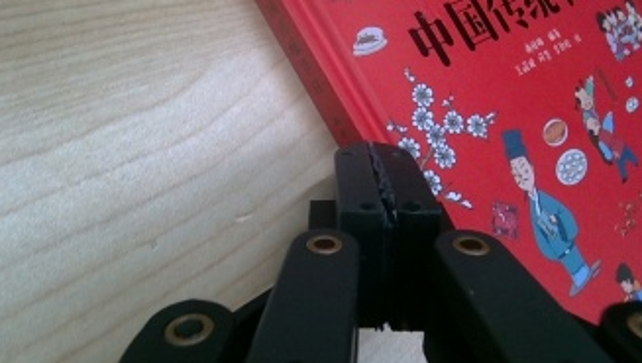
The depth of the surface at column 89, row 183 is 0.088 metres.
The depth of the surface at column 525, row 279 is 0.063 metres.
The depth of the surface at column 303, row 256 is 0.068 metres.
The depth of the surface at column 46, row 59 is 0.091 metres.
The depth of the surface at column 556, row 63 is 0.138 metres.
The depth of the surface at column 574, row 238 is 0.116 metres.
